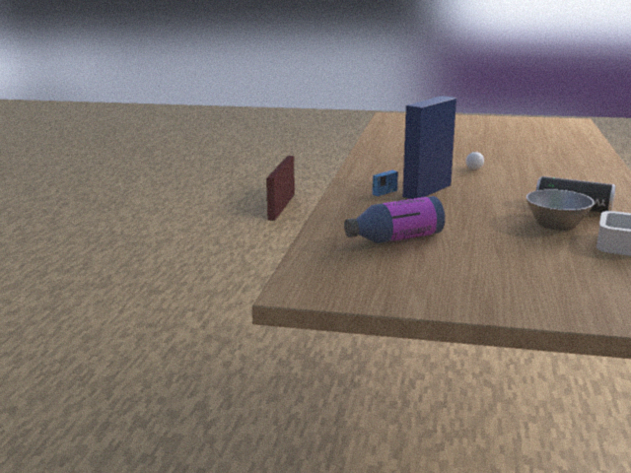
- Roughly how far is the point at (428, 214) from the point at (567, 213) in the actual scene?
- 0.24 m
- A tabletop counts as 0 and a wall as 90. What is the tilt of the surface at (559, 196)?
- 66°
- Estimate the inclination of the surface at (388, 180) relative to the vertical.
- 0°
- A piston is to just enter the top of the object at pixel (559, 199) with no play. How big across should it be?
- 0.11 m
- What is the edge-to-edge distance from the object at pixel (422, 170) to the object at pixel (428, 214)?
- 0.14 m
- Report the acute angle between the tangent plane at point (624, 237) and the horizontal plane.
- 90°
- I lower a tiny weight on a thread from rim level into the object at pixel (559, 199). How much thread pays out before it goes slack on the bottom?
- 0.04 m
